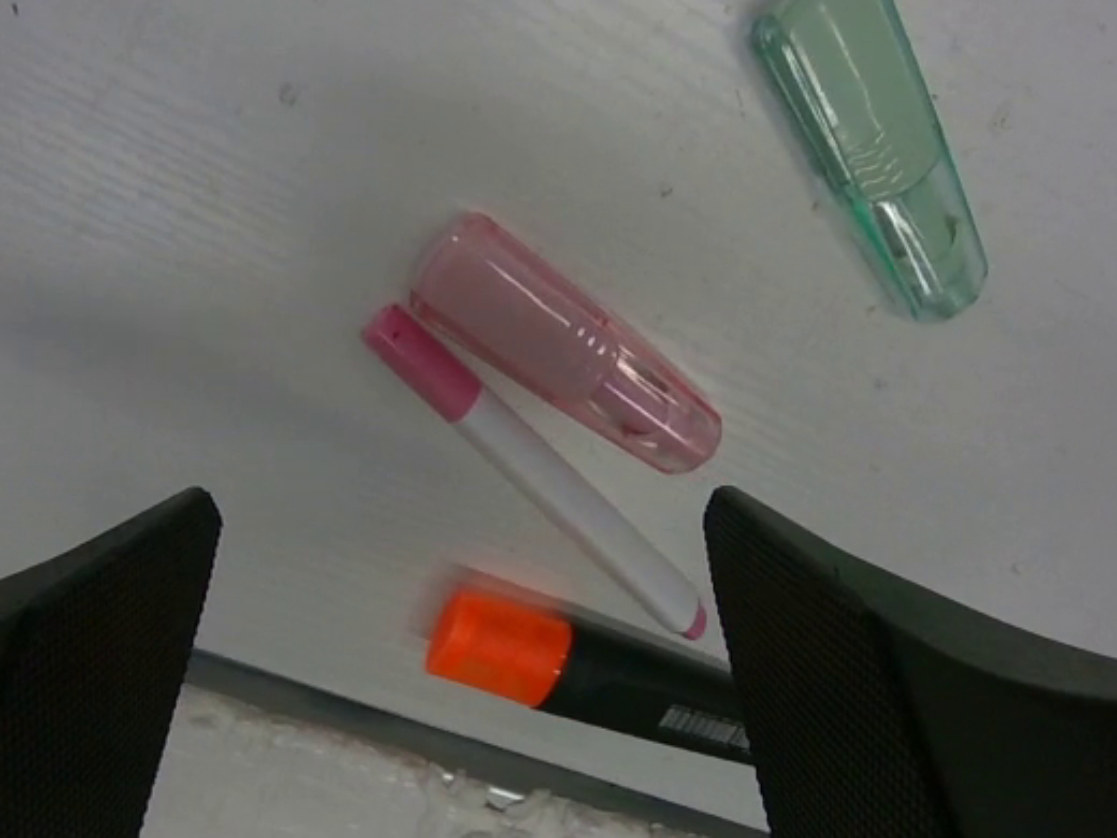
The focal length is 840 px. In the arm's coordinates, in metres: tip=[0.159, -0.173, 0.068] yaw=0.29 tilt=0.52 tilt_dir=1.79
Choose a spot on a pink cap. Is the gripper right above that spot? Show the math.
Pink cap: at (568, 347)
Going straight down, the gripper lands at: (448, 431)
Error right in the picture: about 0.027 m
Error up in the picture: about 0.024 m
Picture right, in the arm's axes = (cos(yaw), sin(yaw)) = (cos(0.29), sin(0.29)) = (0.958, 0.286)
Picture up, in the arm's axes = (-sin(yaw), cos(yaw)) = (-0.286, 0.958)
Move = error right * picture right + error up * picture up = 0.027 * (0.958, 0.286) + 0.024 * (-0.286, 0.958) = (0.019, 0.031) m
New position = tip + move = (0.159, -0.173) + (0.019, 0.031) = (0.178, -0.142) m
Distance to move = sqrt(0.019^2 + 0.031^2) = 0.036 m
Lined up (within 0.02 m)? 0.036 >= 0.02, so no
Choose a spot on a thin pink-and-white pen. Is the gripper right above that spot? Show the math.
Thin pink-and-white pen: at (535, 471)
Going straight down, the gripper lands at: (448, 431)
Error right in the picture: about 0.021 m
Error up in the picture: about -0.009 m
Picture right, in the arm's axes = (cos(yaw), sin(yaw)) = (cos(0.29), sin(0.29)) = (0.958, 0.286)
Picture up, in the arm's axes = (-sin(yaw), cos(yaw)) = (-0.286, 0.958)
Move = error right * picture right + error up * picture up = 0.021 * (0.958, 0.286) + (-0.009) * (-0.286, 0.958) = (0.023, -0.003) m
New position = tip + move = (0.159, -0.173) + (0.023, -0.003) = (0.182, -0.176) m
Distance to move = sqrt(0.023^2 + (-0.003)^2) = 0.023 m
Lined up (within 0.02 m)? 0.023 >= 0.02, so no
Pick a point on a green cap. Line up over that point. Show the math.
Green cap: at (866, 129)
Going straight down, the gripper lands at: (448, 431)
Error right in the picture: about 0.093 m
Error up in the picture: about 0.073 m
Picture right, in the arm's axes = (cos(yaw), sin(yaw)) = (cos(0.29), sin(0.29)) = (0.958, 0.286)
Picture up, in the arm's axes = (-sin(yaw), cos(yaw)) = (-0.286, 0.958)
Move = error right * picture right + error up * picture up = 0.093 * (0.958, 0.286) + 0.073 * (-0.286, 0.958) = (0.068, 0.097) m
New position = tip + move = (0.159, -0.173) + (0.068, 0.097) = (0.227, -0.076) m
Distance to move = sqrt(0.068^2 + 0.097^2) = 0.118 m
Lined up before the move (within 0.02 m)? 0.118 >= 0.02, so no
